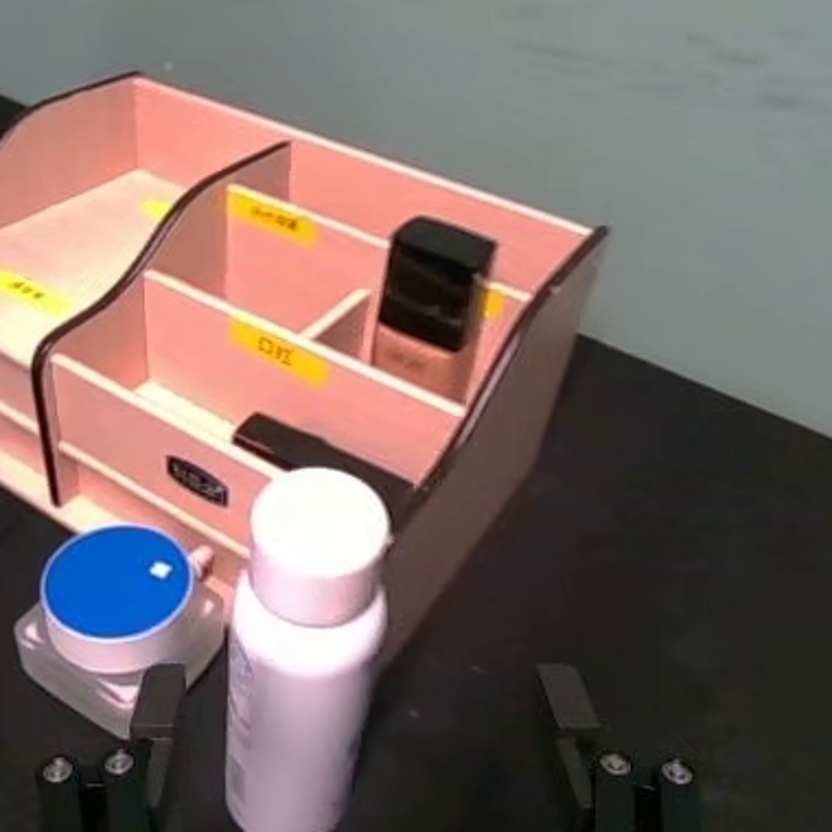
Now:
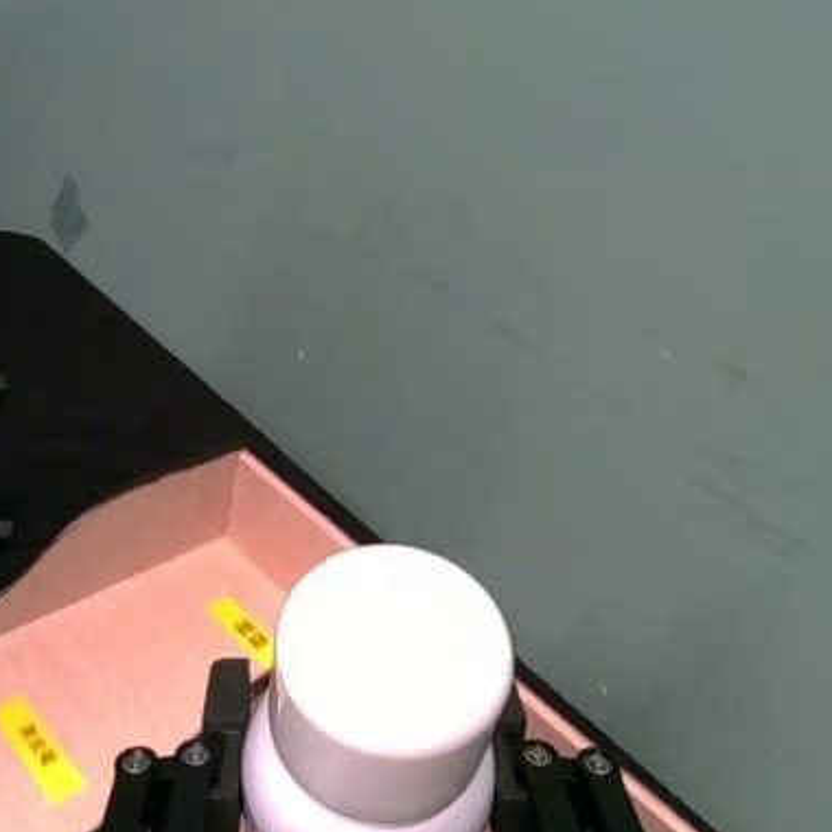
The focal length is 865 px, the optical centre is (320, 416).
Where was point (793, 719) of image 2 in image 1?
[617, 217]
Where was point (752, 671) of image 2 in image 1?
[581, 190]
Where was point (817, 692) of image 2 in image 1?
[629, 186]
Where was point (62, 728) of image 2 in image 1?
[44, 280]
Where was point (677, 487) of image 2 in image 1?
[498, 53]
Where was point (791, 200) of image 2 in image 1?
out of view
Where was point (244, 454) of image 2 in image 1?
[136, 79]
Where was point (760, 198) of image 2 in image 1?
out of view
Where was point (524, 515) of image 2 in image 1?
[386, 134]
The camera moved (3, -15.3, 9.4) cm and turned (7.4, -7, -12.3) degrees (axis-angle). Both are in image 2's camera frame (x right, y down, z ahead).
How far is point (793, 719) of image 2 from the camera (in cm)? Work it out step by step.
Same point in image 1: (617, 217)
Lens distortion: small
Corrected for the turn = (617, 217) rotated by (-7.4, 7, 12.3) degrees = (760, 405)
Disparity in y = 405 − 719 = -314 px
Pixels from centre = 405 − 416 = -11 px
Depth = (focal length × move down − pixels from centre × move ahead) ÷ disparity = (865 × (-15.3) − (-11) × 9.4) ÷ (-314) = (-13234.5 − (-103.4)) ÷ (-314) = -13131.1 ÷ (-314) = 41.8 cm
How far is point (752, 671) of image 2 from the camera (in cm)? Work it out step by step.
Same point in image 1: (581, 190)
Lens distortion: small
Corrected for the turn = (581, 190) rotated by (-7.4, 7, 12.3) degrees = (726, 371)
Disparity in y = 371 − 671 = -300 px
Pixels from centre = 371 − 416 = -45 px
Depth = (focal length × move down − pixels from centre × move ahead) ÷ disparity = (865 × (-15.3) − (-45) × 9.4) ÷ (-300) = (-13234.5 − (-423)) ÷ (-300) = -12811.5 ÷ (-300) = 42.7 cm
